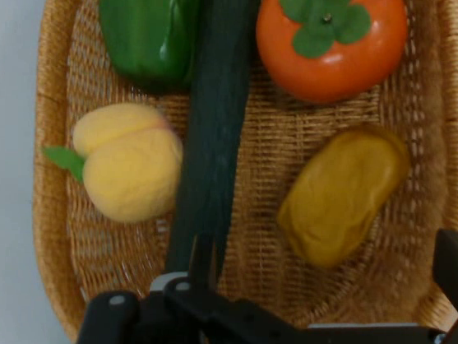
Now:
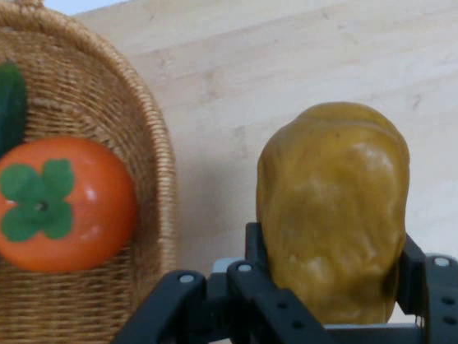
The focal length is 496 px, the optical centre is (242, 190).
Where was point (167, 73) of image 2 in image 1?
out of view
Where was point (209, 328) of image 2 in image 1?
moved
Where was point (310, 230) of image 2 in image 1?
out of view
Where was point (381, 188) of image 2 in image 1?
out of view
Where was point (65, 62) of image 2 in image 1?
out of view
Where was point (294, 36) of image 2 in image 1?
out of view
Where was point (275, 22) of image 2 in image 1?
out of view
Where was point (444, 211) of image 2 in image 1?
out of view
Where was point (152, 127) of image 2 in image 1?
out of view
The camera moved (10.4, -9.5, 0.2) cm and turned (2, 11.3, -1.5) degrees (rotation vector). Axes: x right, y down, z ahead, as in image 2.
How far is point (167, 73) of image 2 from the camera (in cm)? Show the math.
Same point in image 1: out of view, so can't triangulate
Depth ≈ 37.4 cm
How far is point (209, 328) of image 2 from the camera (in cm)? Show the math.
Same point in image 1: it moved, so can't triangulate
Depth ≈ 14.3 cm
